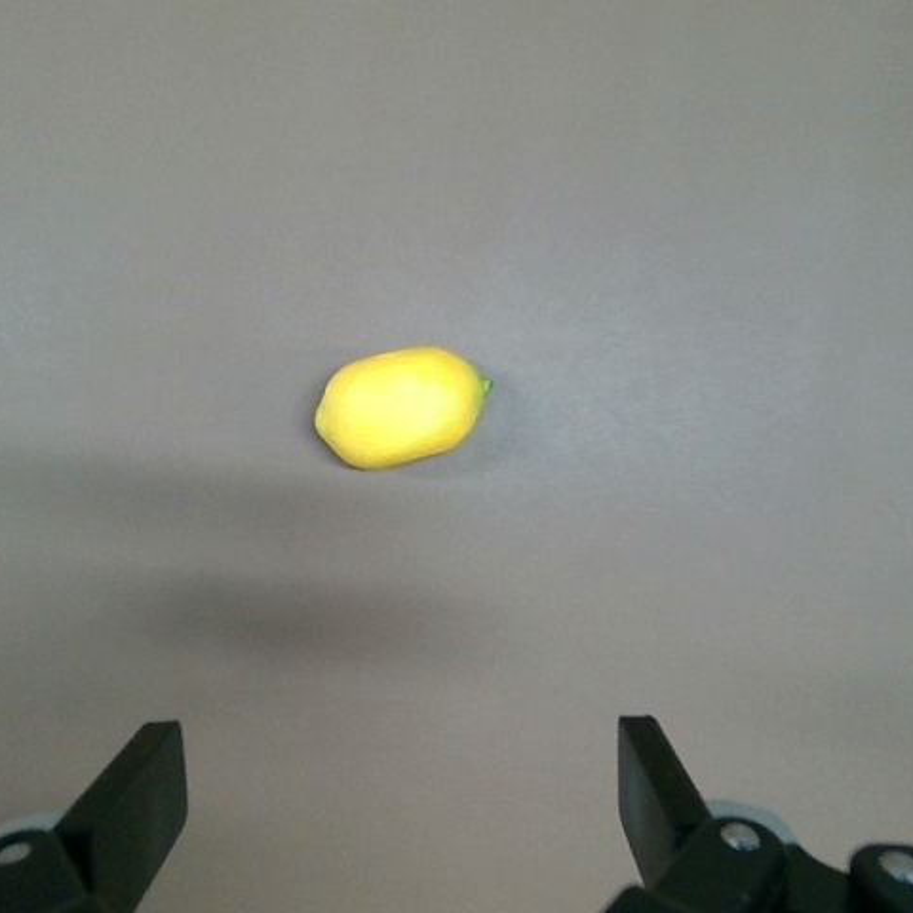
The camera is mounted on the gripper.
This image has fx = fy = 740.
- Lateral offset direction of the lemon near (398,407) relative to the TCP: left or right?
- My answer: left.
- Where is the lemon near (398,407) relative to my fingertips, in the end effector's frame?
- Go 0.5in left, 2.4in up and 8.0in forward.
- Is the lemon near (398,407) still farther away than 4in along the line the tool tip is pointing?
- yes
